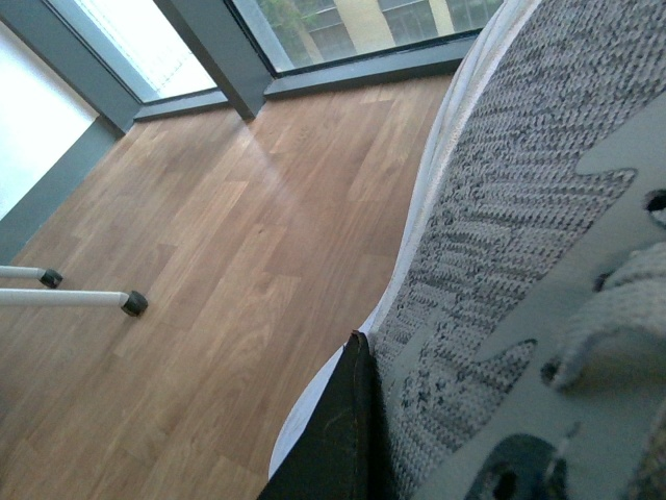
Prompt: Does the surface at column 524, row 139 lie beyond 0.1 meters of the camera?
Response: Nope.

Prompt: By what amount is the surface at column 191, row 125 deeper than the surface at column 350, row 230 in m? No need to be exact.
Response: That's about 0.71 meters.

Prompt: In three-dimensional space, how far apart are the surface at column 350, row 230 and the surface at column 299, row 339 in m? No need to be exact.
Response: Best guess: 0.22 meters.

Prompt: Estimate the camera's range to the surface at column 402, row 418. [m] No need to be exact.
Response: Maybe 0.07 meters.

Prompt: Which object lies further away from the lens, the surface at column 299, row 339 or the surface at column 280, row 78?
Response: The surface at column 280, row 78 is deeper.

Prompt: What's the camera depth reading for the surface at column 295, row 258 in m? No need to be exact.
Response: About 0.82 meters.

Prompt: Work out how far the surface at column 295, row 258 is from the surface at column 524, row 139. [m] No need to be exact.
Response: Around 0.74 meters.

